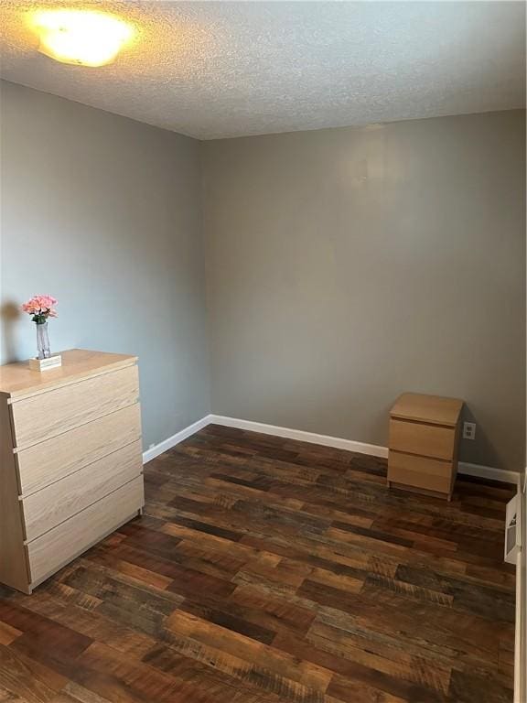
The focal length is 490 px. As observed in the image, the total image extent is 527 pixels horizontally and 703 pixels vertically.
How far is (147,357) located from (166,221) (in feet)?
3.18

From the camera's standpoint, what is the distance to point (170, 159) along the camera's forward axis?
3.44 meters

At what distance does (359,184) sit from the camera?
10.8 ft

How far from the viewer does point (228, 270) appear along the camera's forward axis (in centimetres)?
388

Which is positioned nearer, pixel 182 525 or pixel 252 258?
pixel 182 525

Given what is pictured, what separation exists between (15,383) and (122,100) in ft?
5.29

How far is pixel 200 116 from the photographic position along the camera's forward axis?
2.98 m

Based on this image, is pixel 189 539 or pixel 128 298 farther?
pixel 128 298

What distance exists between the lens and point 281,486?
125 inches

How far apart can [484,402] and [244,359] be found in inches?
70.9

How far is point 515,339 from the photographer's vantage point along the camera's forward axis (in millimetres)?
2980

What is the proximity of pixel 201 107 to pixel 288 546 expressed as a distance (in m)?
2.47

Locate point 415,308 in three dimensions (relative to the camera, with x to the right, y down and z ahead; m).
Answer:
(1.02, -0.28, 3.24)

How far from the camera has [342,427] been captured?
3.67m

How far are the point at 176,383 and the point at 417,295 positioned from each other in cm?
188

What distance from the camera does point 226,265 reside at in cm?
387

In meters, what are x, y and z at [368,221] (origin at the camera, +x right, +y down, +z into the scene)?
(0.71, -0.88, 3.30)

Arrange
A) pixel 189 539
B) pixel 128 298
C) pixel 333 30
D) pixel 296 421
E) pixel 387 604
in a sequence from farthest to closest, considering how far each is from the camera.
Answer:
pixel 296 421, pixel 128 298, pixel 189 539, pixel 387 604, pixel 333 30

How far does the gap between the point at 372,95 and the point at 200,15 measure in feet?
4.06

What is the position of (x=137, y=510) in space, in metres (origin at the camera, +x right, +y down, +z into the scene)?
(-0.73, 0.92, 2.82)

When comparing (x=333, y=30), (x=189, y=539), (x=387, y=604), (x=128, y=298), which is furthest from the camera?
(x=128, y=298)

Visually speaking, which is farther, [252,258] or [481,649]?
[252,258]

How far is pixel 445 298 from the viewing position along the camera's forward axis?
3.14 meters
